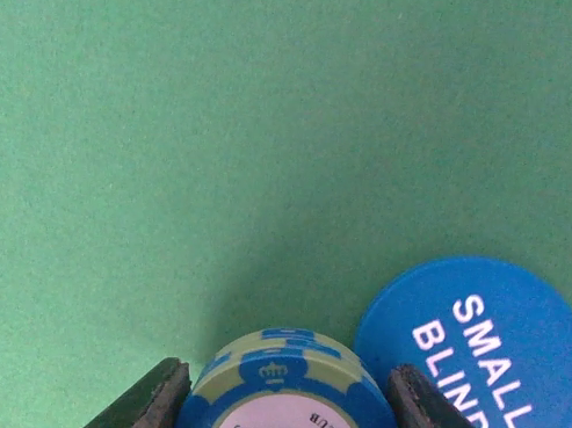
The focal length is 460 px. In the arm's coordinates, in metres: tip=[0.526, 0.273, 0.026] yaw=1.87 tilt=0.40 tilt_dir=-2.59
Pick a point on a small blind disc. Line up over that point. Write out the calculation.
Small blind disc: pixel (477, 353)
Where the gripper would land: (291, 386)
Gap right in the image ≈ 0.039 m
Gap up in the image ≈ 0.008 m
Image right, in the arm's axes = (cos(yaw), sin(yaw)) = (cos(1.87), sin(1.87)) = (-0.295, 0.956)
Image up, in the arm's axes = (-sin(yaw), cos(yaw)) = (-0.956, -0.295)
Move = gap right × image right + gap up × image up = 0.039 × (-0.295, 0.956) + 0.008 × (-0.956, -0.295) = (-0.019, 0.035) m
New position = tip + move = (0.526, 0.273) + (-0.019, 0.035) = (0.507, 0.308) m
Distance to move = √((-0.019)² + 0.035²) = 0.040 m
Lined up before moving (within 0.02 m)? 0.040 ≥ 0.02, so no
